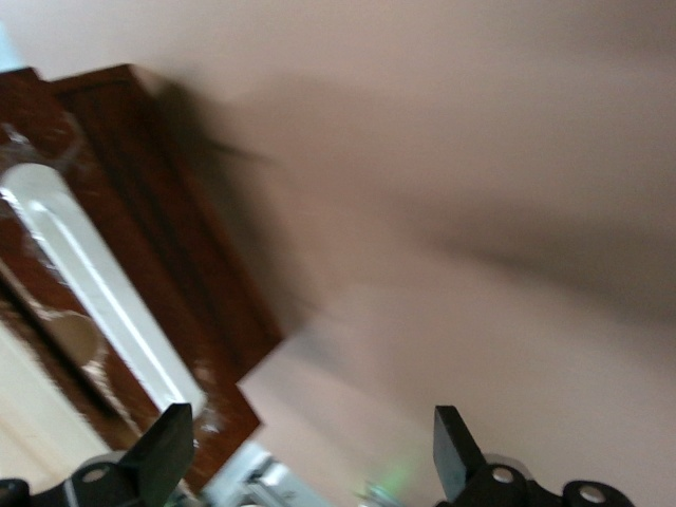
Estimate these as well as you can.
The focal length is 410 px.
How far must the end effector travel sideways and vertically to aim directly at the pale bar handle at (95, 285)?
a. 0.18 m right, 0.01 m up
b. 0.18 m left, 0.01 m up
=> b. 0.18 m left, 0.01 m up
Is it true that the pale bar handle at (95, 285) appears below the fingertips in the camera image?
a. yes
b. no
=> b. no
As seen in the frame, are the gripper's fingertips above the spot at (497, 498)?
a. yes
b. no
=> a. yes
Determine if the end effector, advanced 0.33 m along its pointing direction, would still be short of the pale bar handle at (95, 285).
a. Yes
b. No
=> b. No
